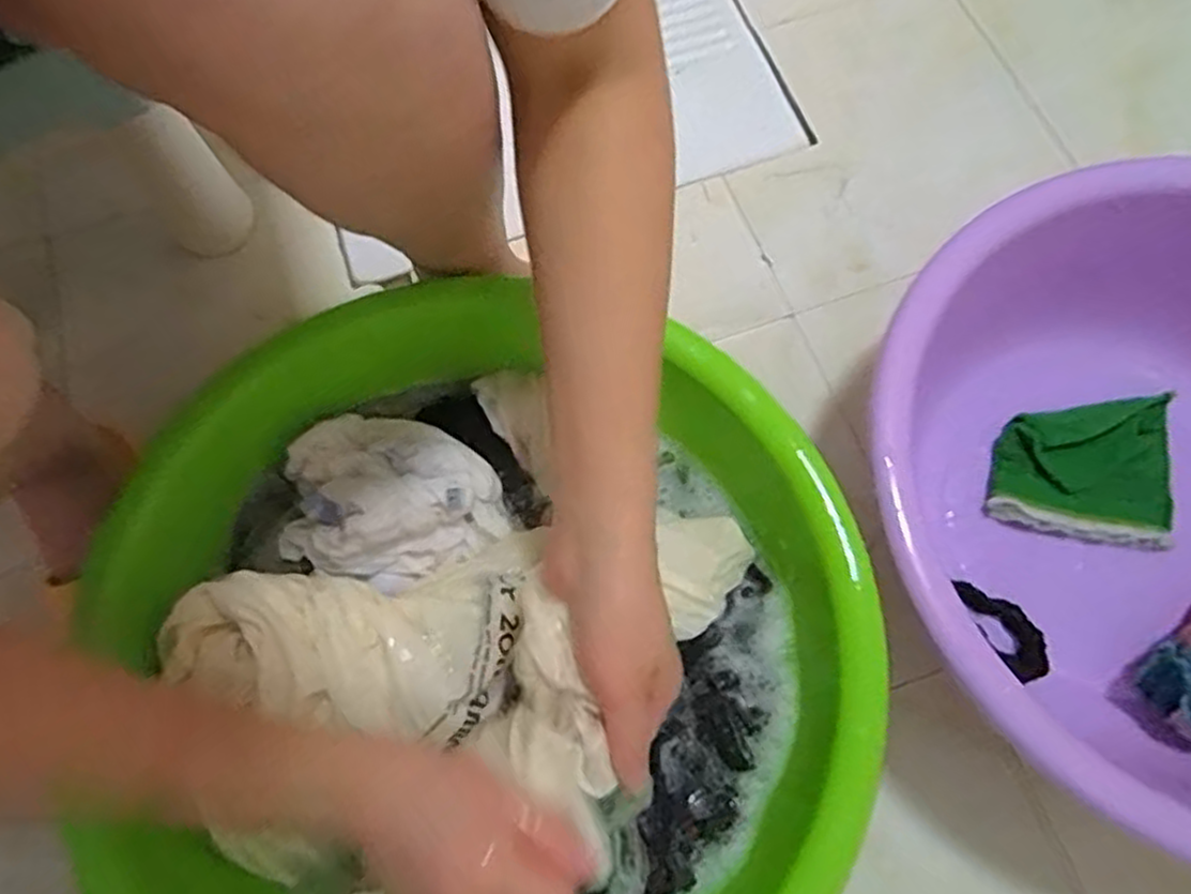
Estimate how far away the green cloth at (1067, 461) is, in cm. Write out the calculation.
Endpoints: (987, 479), (1171, 479)
Physical size ~ 14.1 cm
Size in pixels = 1171 - 987 = 184 px
Focal length ~ 800 px
Distance = focal length * physical size / size in pixels = 800 * 14.1 / 184 = 61.3 cm
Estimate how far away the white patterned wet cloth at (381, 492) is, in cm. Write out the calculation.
Endpoints: (281, 530), (514, 530)
Physical size ~ 15.2 cm
Size in pixels = 514 - 281 = 233 px
Distance = focal length * physical size / size in pixels = 800 * 15.2 / 233 = 52.2 cm
